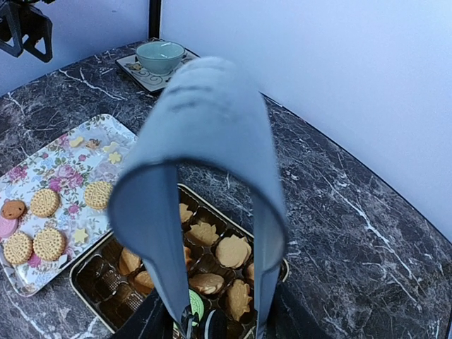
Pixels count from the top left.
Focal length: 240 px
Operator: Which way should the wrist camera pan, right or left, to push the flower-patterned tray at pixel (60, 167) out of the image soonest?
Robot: right
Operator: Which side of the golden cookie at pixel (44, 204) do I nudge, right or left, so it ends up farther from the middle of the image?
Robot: right
